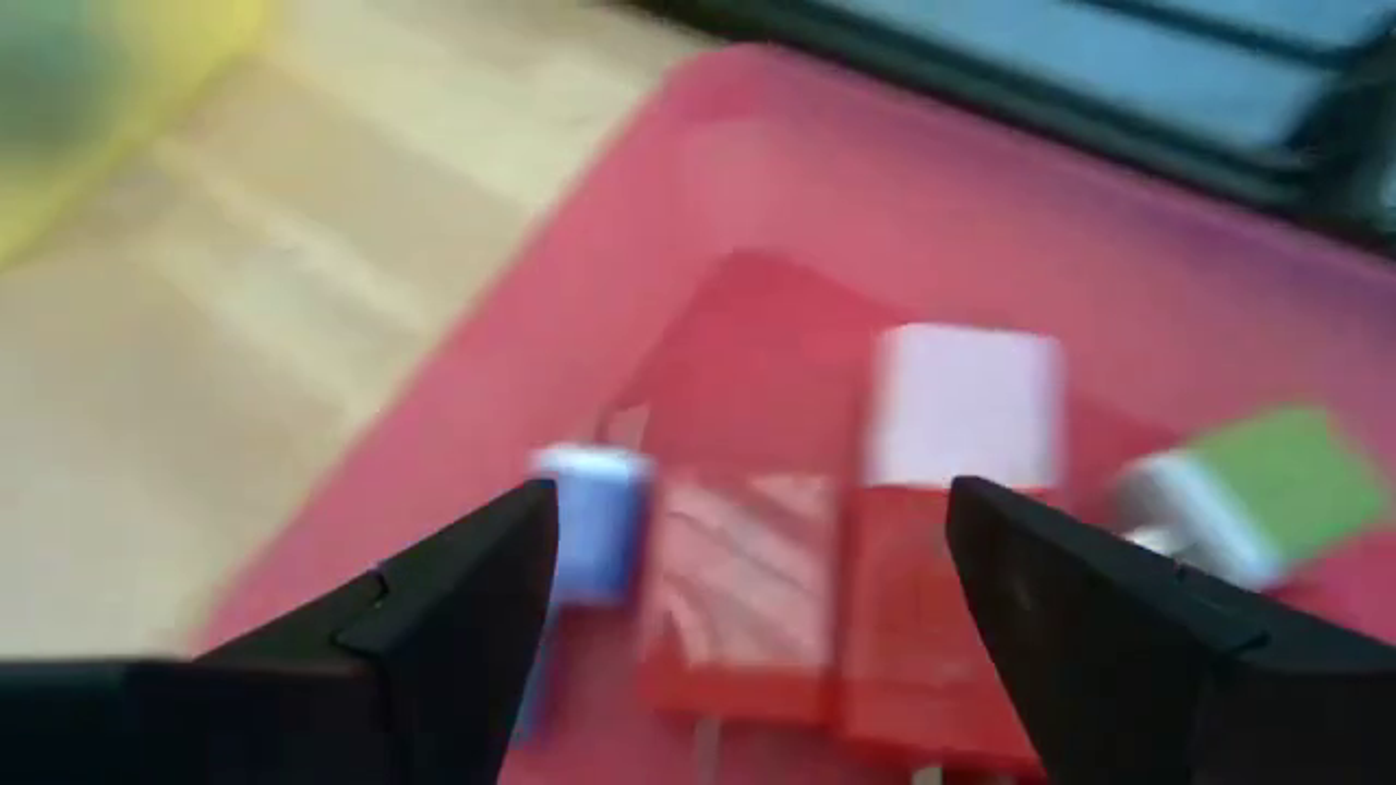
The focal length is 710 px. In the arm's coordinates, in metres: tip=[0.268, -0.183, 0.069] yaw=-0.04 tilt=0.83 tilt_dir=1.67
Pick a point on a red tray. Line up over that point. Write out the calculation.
Red tray: at (1218, 317)
Spot straight below the gripper: (777, 584)
Error right in the image: about 0.103 m
Error up in the image: about 0.056 m
Image right, in the arm's axes = (cos(yaw), sin(yaw)) = (cos(-0.04), sin(-0.04)) = (0.999, -0.040)
Image up, in the arm's axes = (-sin(yaw), cos(yaw)) = (0.040, 0.999)
Move = error right * image right + error up * image up = 0.103 * (0.999, -0.040) + 0.056 * (0.040, 0.999) = (0.105, 0.052) m
New position = tip + move = (0.268, -0.183) + (0.105, 0.052) = (0.373, -0.131) m
Length of the move = sqrt(0.105^2 + 0.052^2) = 0.117 m
Already lined up (within 0.02 m)? 0.117 >= 0.02, so no
